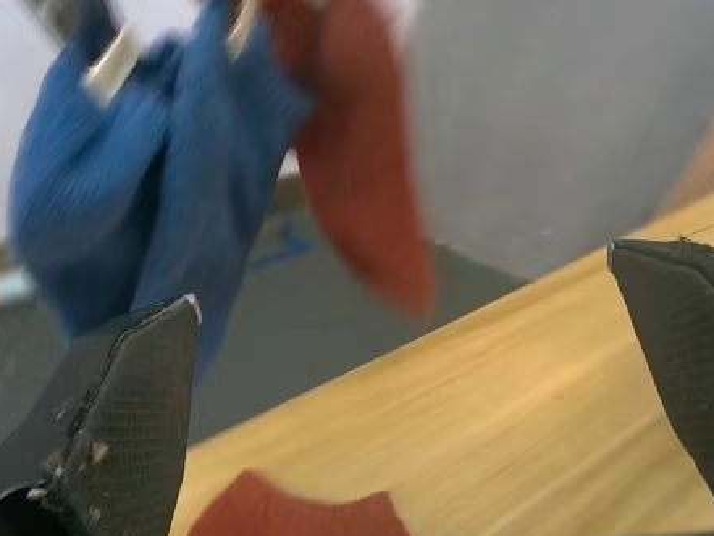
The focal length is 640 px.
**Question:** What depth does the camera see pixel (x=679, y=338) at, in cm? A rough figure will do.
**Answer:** 9 cm.

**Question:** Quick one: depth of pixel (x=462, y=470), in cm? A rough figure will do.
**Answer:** 31 cm.

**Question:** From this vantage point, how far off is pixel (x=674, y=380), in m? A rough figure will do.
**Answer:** 0.09 m.

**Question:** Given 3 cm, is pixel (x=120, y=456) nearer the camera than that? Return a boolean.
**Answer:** False

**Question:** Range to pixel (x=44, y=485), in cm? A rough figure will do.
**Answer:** 6 cm.

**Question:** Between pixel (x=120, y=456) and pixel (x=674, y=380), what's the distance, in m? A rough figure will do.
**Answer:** 0.07 m.

